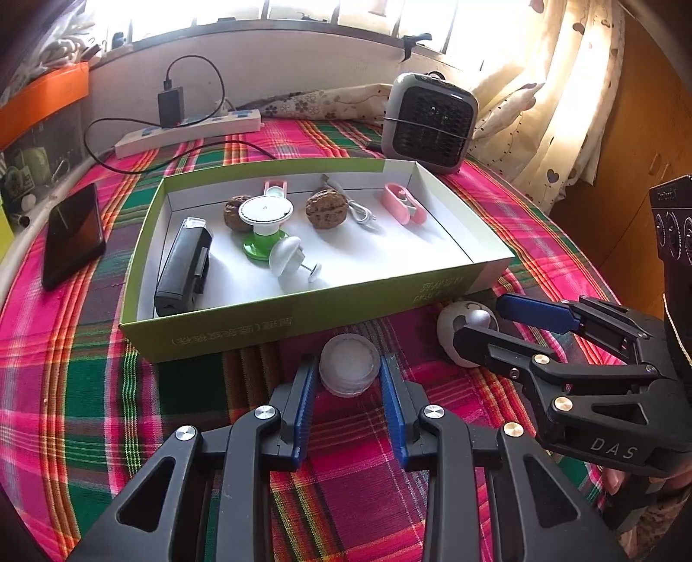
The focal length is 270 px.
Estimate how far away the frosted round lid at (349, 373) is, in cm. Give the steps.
Actual size ≈ 2.9 cm
Edge pixels: (349, 333), (349, 397)
Size in pixels = 397 - 333 = 64 px
Depth = focal length * actual size / size in pixels = 270 * 2.9 / 64 = 12.2 cm
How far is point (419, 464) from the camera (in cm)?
6.5
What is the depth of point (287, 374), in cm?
12.4
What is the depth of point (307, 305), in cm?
11.8
